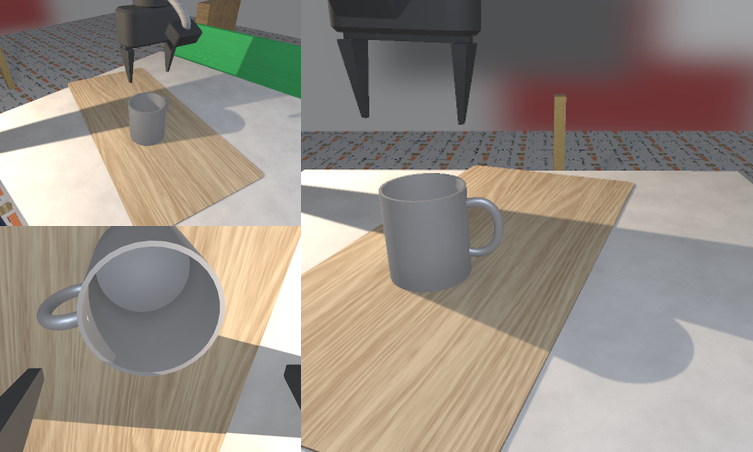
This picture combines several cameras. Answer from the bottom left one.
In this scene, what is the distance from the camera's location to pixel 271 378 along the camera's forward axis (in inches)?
13.24

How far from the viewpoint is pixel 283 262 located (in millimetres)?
271

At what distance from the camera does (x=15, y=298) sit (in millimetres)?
268

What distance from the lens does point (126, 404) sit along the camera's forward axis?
337 mm

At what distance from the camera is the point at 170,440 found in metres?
0.37

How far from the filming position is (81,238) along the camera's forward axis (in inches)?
9.72

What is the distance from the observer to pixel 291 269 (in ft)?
0.91

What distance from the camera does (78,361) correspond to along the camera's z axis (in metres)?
0.31

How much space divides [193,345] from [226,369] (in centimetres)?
13.3

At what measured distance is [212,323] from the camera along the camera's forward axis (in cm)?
19.2

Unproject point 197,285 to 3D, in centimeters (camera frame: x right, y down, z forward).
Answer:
(3.6, -4.1, 23.4)

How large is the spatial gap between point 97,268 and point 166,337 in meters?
0.09

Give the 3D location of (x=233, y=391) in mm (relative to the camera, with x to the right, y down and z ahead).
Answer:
(89, 57, 339)

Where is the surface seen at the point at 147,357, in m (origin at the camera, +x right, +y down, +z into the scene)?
(-0.002, 0.013, 0.214)
